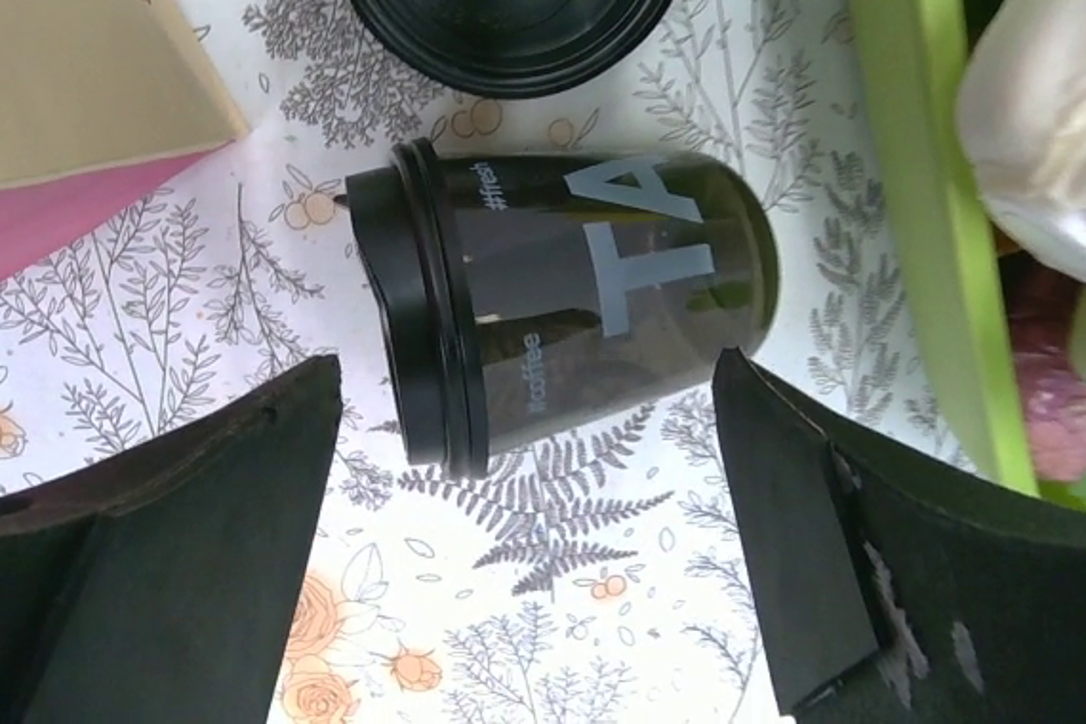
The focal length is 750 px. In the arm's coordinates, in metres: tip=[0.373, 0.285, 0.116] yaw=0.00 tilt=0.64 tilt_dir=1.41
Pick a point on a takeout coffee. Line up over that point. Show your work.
Takeout coffee: pixel (557, 290)
Spot straight below the gripper: (521, 351)
Offset right in the image ≈ 0.009 m
Offset up in the image ≈ 0.012 m
Image right, in the arm's axes = (cos(yaw), sin(yaw)) = (cos(0.00), sin(0.00)) = (1.000, 0.000)
Image up, in the arm's axes = (-sin(yaw), cos(yaw)) = (0.000, 1.000)
Move = offset right * image right + offset up * image up = 0.009 * (1.000, 0.000) + 0.012 * (0.000, 1.000) = (0.009, 0.012) m
Goal = tip + move = (0.373, 0.285) + (0.009, 0.012) = (0.382, 0.297) m
Length of the move = sqrt(0.009^2 + 0.012^2) = 0.015 m
Lined up before the move (within 0.02 m)? 0.015 < 0.02, so yes
